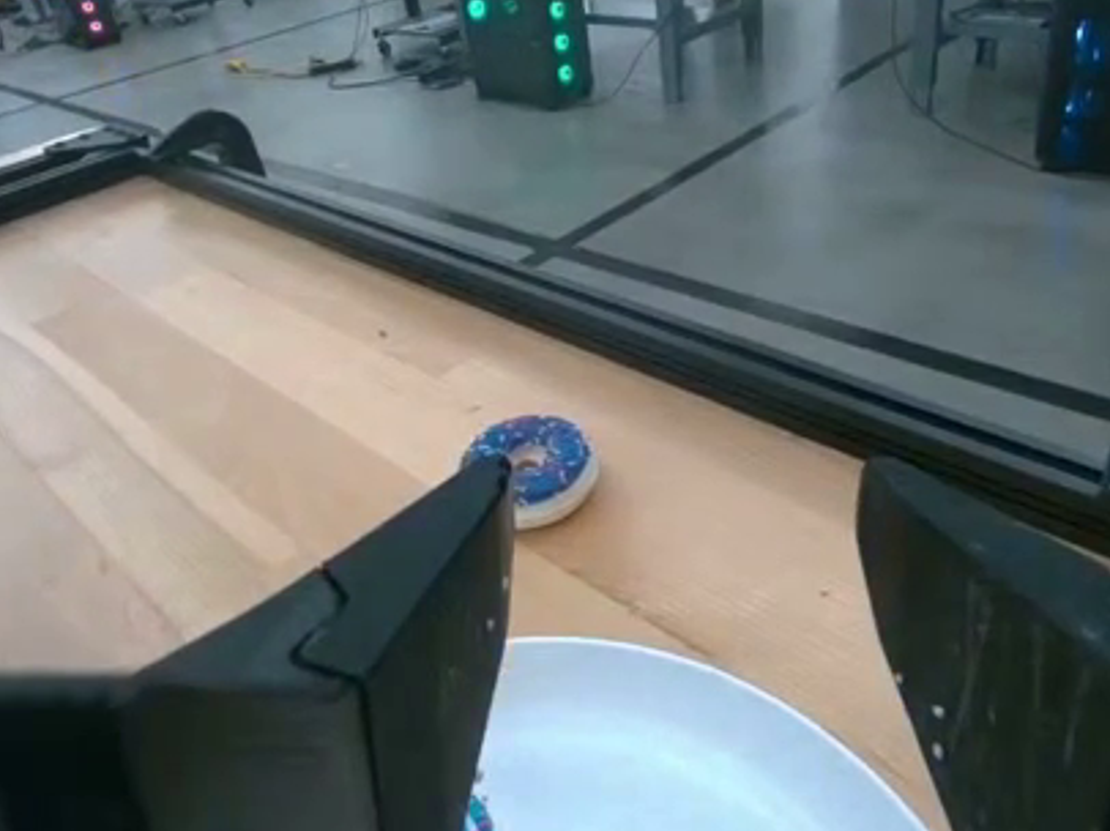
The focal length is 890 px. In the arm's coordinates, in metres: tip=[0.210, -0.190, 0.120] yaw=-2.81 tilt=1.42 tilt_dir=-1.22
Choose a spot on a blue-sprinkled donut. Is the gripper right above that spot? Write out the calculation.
Blue-sprinkled donut: pixel (534, 463)
Spot straight below the gripper: below the picture
Error right in the picture ≈ -0.047 m
Error up in the picture ≈ 0.167 m
Picture right, in the arm's axes = (cos(yaw), sin(yaw)) = (cos(-2.81), sin(-2.81)) = (-0.946, -0.326)
Picture up, in the arm's axes = (-sin(yaw), cos(yaw)) = (0.326, -0.946)
Move = error right × picture right + error up × picture up = -0.047 × (-0.946, -0.326) + 0.167 × (0.326, -0.946) = (0.099, -0.143) m
Goal = tip + move = (0.210, -0.190) + (0.099, -0.143) = (0.309, -0.333) m
Distance to move = √(0.099² + (-0.143)²) = 0.174 m
Lined up (within 0.02 m)? 0.174 ≥ 0.02, so no
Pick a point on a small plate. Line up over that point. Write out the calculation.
Small plate: pixel (684, 766)
Spot straight below the gripper: below the picture
Error right in the picture ≈ -0.004 m
Error up in the picture ≈ 0.047 m
Picture right, in the arm's axes = (cos(yaw), sin(yaw)) = (cos(-2.81), sin(-2.81)) = (-0.946, -0.326)
Picture up, in the arm's axes = (-sin(yaw), cos(yaw)) = (0.326, -0.946)
Move = error right × picture right + error up × picture up = -0.004 × (-0.946, -0.326) + 0.047 × (0.326, -0.946) = (0.019, -0.043) m
Goal = tip + move = (0.210, -0.190) + (0.019, -0.043) = (0.229, -0.233) m
Distance to move = √(0.019² + (-0.043)²) = 0.047 m
Lined up before the move (within 0.02 m)? 0.047 ≥ 0.02, so no
